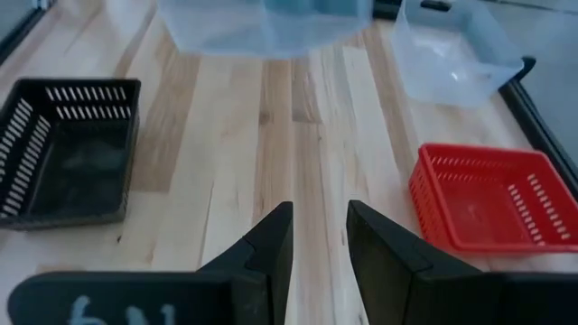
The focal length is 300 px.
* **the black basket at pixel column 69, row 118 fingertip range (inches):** 13.7
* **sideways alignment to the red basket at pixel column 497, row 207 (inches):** 9.2 right
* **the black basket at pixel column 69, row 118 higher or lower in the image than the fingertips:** higher
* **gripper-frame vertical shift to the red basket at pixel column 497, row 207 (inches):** 4.5 down
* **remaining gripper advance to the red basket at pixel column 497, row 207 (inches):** 8.5
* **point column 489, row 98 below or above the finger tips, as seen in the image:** above
